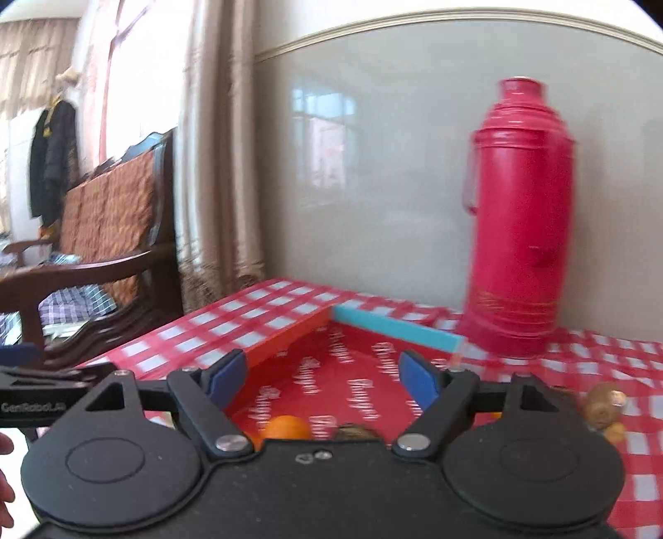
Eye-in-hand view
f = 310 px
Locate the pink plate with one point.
not found

